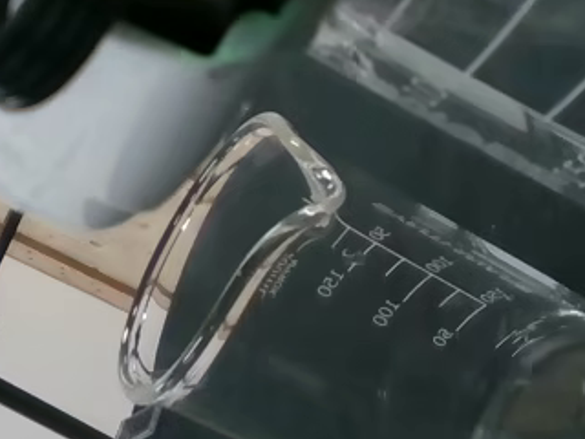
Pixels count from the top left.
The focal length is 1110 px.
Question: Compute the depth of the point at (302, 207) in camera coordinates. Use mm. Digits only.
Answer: 214

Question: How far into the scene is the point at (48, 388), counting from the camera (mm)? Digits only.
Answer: 1989

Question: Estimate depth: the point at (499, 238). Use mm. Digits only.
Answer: 328

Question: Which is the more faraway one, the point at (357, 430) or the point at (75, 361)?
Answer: point at (75, 361)

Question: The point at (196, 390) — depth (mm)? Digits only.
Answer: 219

